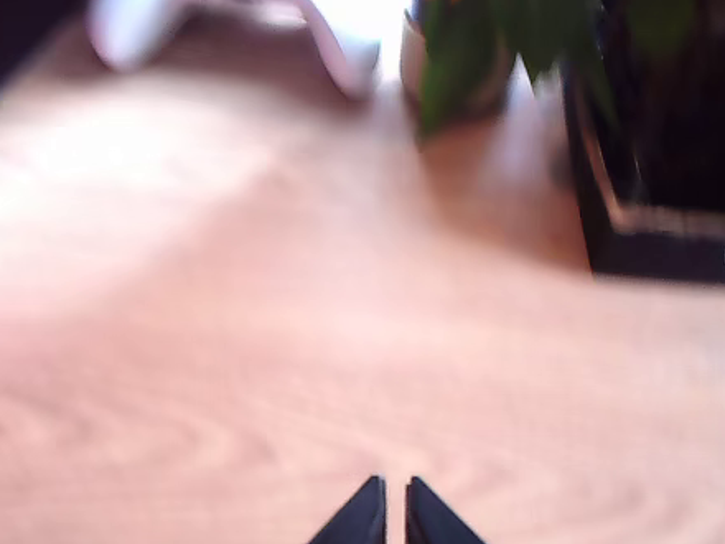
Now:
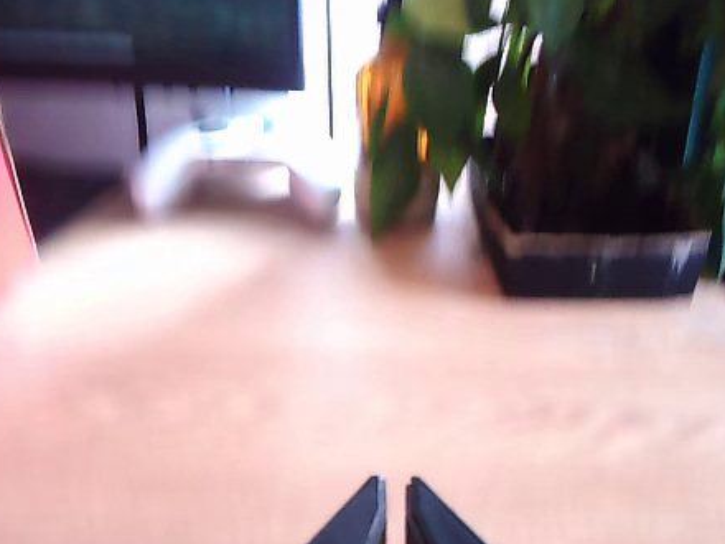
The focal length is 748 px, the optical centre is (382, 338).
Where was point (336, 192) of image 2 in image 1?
[375, 48]
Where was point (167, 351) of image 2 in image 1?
[127, 333]
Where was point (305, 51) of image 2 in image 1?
out of view
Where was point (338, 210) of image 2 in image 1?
[375, 77]
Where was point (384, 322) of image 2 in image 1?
[424, 299]
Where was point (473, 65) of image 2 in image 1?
out of view
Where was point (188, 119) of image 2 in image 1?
out of view
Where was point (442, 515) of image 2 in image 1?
on the gripper
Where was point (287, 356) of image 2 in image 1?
[288, 356]
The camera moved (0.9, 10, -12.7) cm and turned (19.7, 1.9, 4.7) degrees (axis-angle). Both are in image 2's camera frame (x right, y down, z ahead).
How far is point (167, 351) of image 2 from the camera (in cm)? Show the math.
Same point in image 1: (127, 333)
Lens distortion: small
With the camera's turn undone = (127, 333) rotated by (-19.7, -1.9, -4.7) degrees = (93, 626)
Parallax in y = 626 − 351 = 275 px
Pixels from centre = 626 − 338 = 288 px
Depth = (focal length × move down − pixels from centre × move ahead) ÷ parallax = (748 × 10 − 288 × (-12.7)) ÷ 275 = (7480 − (-3657.6)) ÷ 275 = 11137.6 ÷ 275 = 40.5 cm
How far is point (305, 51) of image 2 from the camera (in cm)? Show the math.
Same point in image 1: out of view, so can't triangulate
Estimated depth ≈ 41.5 cm
